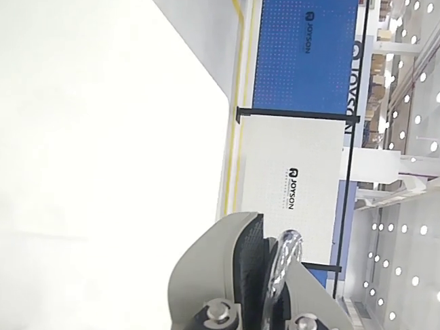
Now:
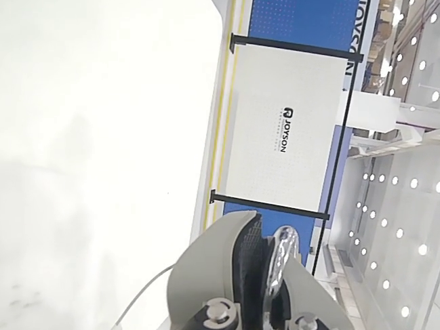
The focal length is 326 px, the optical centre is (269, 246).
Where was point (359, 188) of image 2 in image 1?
[369, 239]
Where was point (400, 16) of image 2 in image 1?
[391, 78]
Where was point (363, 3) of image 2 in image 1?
[356, 70]
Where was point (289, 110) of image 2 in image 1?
[294, 170]
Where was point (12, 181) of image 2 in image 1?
[45, 253]
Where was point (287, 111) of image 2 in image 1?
[293, 171]
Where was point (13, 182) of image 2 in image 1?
[46, 254]
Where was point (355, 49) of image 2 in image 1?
[352, 110]
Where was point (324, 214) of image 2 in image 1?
[336, 266]
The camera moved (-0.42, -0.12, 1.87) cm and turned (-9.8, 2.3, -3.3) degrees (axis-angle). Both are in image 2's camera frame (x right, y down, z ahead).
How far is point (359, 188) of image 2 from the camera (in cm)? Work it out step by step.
In image 1: (369, 239)
Lens distortion: small
Without the rotation = (369, 239) rotated by (9.8, -2.3, 3.3) degrees = (358, 188)
Parallax in x = 358 - 359 = -1 px, too small to triangulate
Estimated depth ≈ 651.7 cm
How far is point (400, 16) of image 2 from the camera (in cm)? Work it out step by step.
In image 1: (391, 78)
Lens distortion: too large to triangulate
Estimated depth ≈ 571.2 cm
